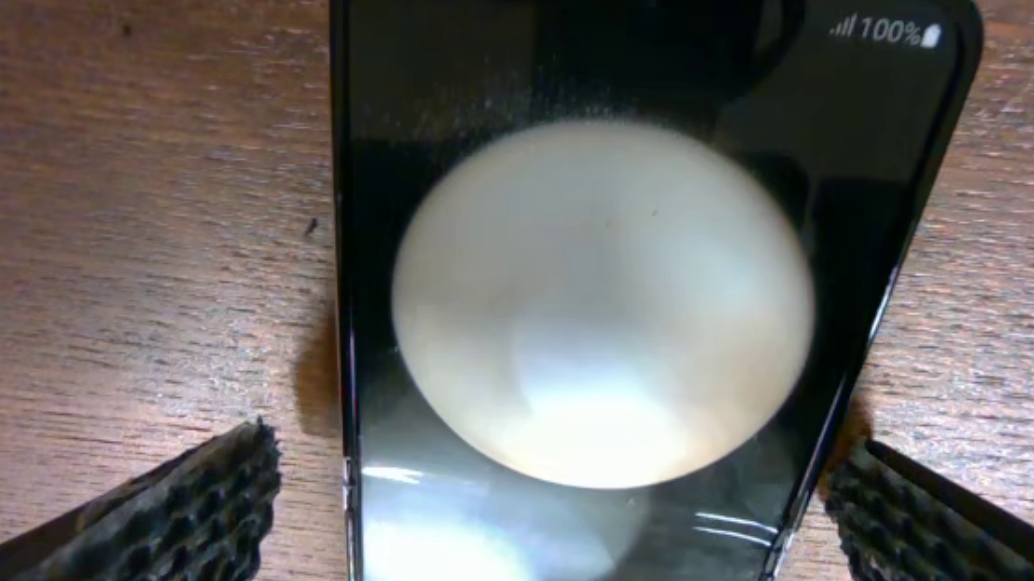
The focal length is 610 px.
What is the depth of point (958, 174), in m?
0.077
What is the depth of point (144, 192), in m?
0.088
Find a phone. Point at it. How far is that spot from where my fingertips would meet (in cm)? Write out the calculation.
Where the fingertips would meet: at (561, 468), depth ≈ 9.5 cm
Phone: at (518, 23), depth ≈ 6.9 cm
Ahead = object depth - fingertip depth = 6.9 - 9.5 = -2.6 cm
Right of the fingertips ≈ -0.5 cm
Down from the fingertips ≈ -6.0 cm
Straight-line distance = √(ahead² + right² + down²) = √((-2.6)² + (-0.5)² + (-6.0)²) = 6.6 cm
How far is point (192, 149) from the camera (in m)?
0.084
